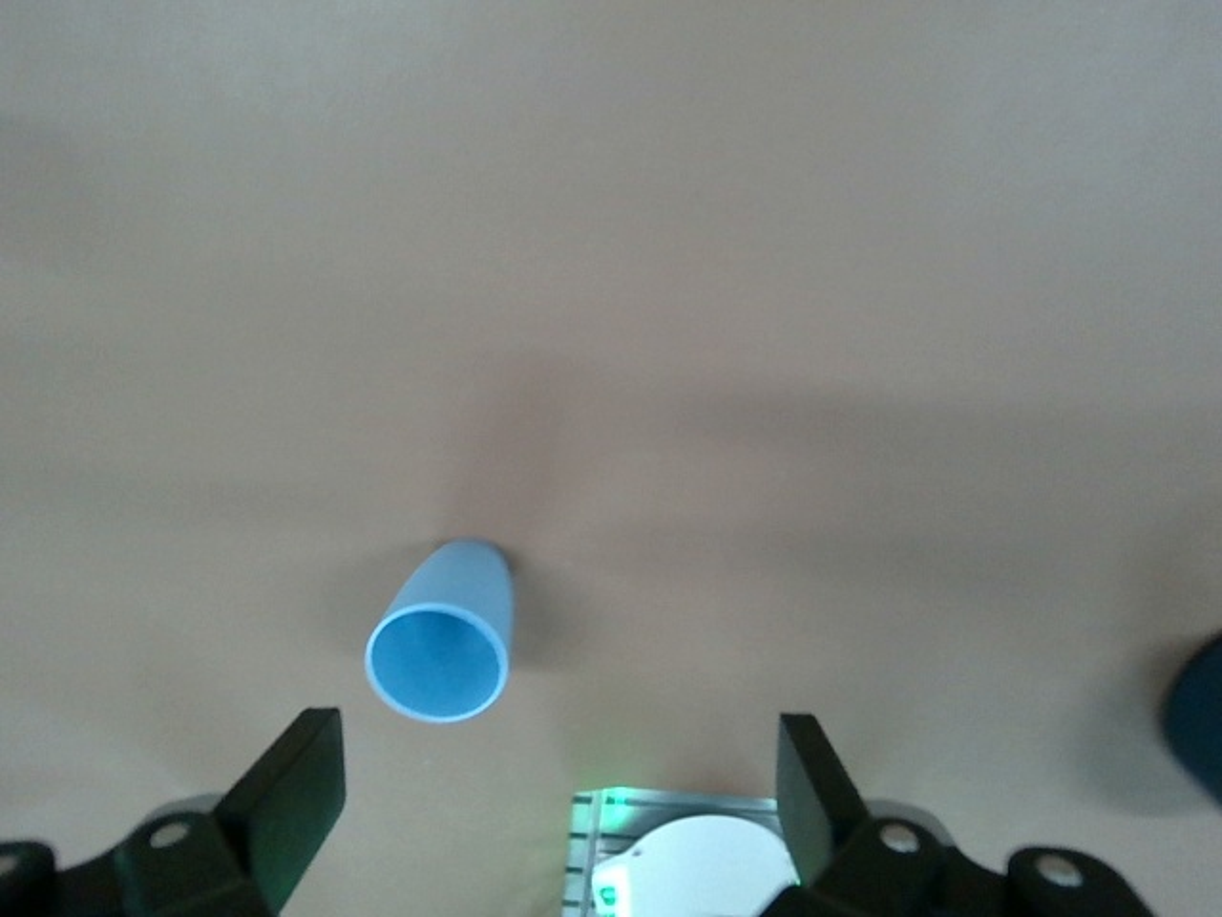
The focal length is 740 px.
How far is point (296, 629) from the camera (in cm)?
52.5
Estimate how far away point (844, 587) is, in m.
0.52
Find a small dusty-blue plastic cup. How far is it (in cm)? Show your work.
Pixel: (443, 639)
Edges: (432, 721), (446, 542)
Size in the image = √((446 - 432)² + (721 - 542)²) = 180 px
Actual size ≈ 11.3 cm
Depth = focal length × actual size / size in the image = 740 × 11.3 / 180 = 46.5 cm
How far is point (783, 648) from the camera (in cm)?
53.5
